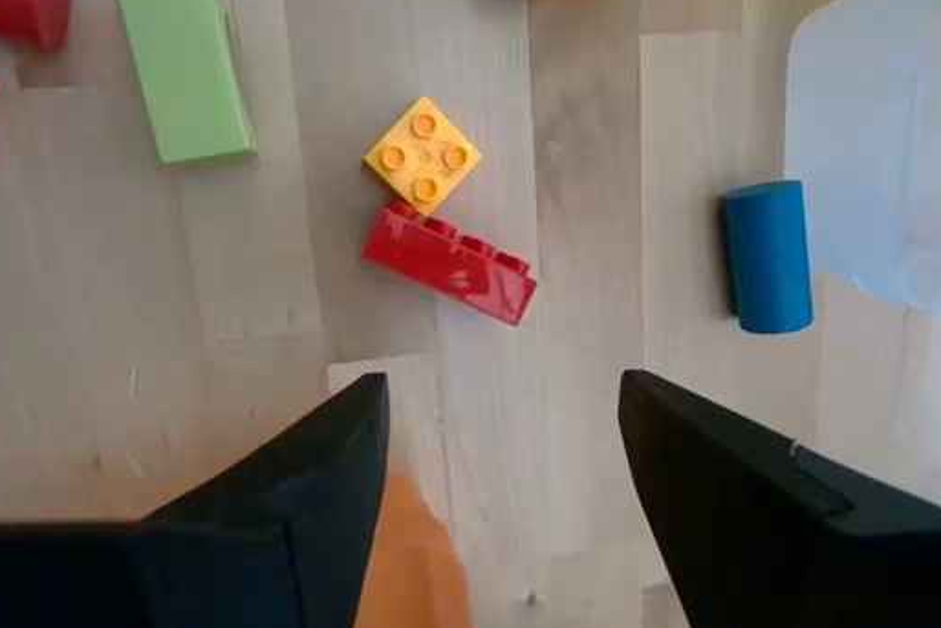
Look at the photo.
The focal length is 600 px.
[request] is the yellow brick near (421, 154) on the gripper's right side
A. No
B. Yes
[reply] A
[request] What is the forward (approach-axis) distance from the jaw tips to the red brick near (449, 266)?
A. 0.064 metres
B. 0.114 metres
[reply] B
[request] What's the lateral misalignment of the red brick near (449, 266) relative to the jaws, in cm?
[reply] left by 1.0 centimetres
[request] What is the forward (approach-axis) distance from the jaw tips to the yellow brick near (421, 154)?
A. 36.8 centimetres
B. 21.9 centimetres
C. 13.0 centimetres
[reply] C
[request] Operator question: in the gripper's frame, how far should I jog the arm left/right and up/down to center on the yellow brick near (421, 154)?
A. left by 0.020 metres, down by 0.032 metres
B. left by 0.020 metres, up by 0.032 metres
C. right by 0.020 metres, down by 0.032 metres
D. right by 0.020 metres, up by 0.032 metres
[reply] B
